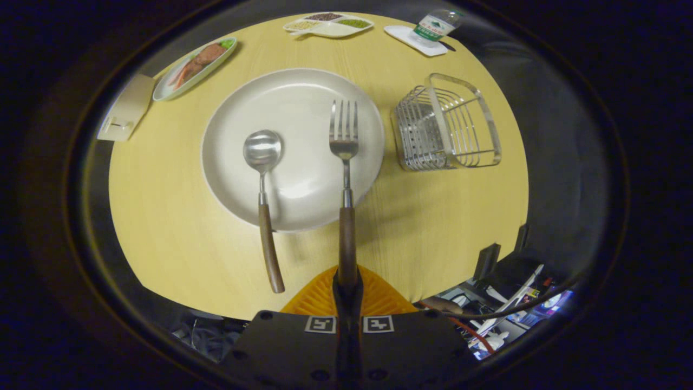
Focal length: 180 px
Is it more than 58 cm from the camera to the surface at x=468, y=213? (yes/no)
No.
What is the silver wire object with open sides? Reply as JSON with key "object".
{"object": "basket"}
What's the length of the vector from the surface at x=268, y=243 to the surface at x=426, y=82 (centimeters)?
21.9
Estimate depth: the matching spoon seen at x=262, y=162. Measure in centimeters.
17.8
Can you tell how far the white round plate seen at x=303, y=92 is from the camera (centimeters)?
17.9
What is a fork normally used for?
A fork is normally used for picking up and eating food.
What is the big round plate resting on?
The big round plate is resting on the light wooden table.
